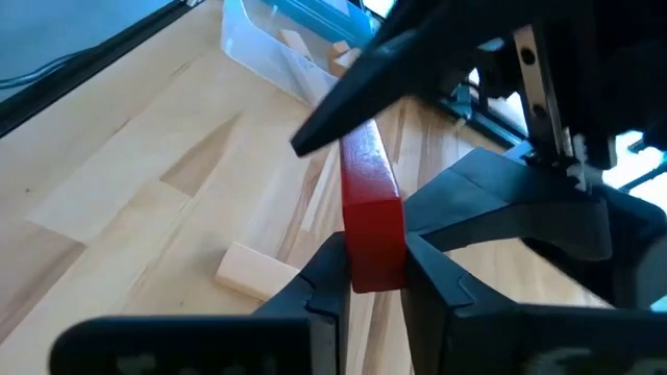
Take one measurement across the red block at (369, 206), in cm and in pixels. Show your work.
True size ≈ 1.4 cm
Opposite edges: (343, 209), (401, 203)
Apparent size = √((401 - 343)² + (209 - 203)²) = 58 px
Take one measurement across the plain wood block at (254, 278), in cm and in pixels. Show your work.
True size ≈ 3.1 cm
Opposite edges: (248, 294), (264, 255)
Apparent size = √((264 - 248)² + (294 - 255)²) = 42 px
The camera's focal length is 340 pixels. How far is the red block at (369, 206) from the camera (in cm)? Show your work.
Depth = focal length · true size / apparent size = 340 · 1.4 / 58 = 8.2 cm
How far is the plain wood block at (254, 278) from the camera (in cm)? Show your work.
Depth = focal length · true size / apparent size = 340 · 3.1 / 42 = 25.1 cm
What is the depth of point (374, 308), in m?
0.305
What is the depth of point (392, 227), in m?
0.086
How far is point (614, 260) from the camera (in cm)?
12.2
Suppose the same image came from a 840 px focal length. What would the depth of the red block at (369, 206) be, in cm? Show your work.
Depth = focal length · true size / apparent size = 840 · 1.4 / 58 = 20.3 cm
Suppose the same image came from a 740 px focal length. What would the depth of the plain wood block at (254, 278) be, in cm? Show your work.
Depth = focal length · true size / apparent size = 740 · 3.1 / 42 = 54.6 cm
